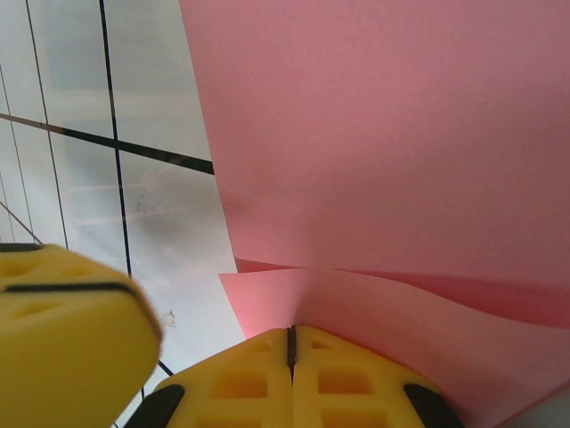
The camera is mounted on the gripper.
* **estimated 3D distance, the spot at column 297, row 354 to the spot at column 203, row 340:** 3 in
* **estimated 3D distance, the spot at column 504, row 308 to the spot at column 207, row 215:** 3 in
* **estimated 3D distance, the spot at column 187, row 168 to the spot at column 472, row 288:** 4 in
* **farther from camera (the spot at column 203, row 340 vs the spot at column 297, row 354):** the spot at column 203, row 340
* **the spot at column 207, row 215 range from camera:** 4 in
* **the spot at column 504, row 308 observed depth:** 2 in
* **estimated depth of the spot at column 187, row 168:** 5 in
